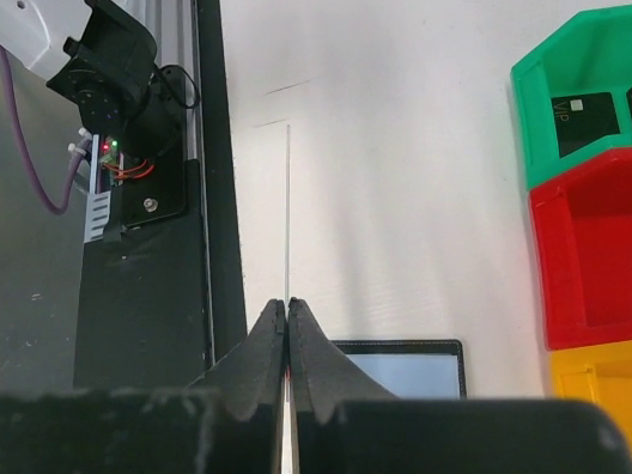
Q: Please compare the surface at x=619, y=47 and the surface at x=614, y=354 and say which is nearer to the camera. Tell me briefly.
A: Looks like the surface at x=614, y=354.
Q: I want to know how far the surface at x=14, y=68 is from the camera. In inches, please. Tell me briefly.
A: Roughly 24.5 inches.
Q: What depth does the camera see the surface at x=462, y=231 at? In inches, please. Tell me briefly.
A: Somewhere near 15.4 inches.
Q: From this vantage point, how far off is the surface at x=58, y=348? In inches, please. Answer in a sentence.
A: That's 16.5 inches.
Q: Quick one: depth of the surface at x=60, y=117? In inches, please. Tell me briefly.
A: 22.0 inches.
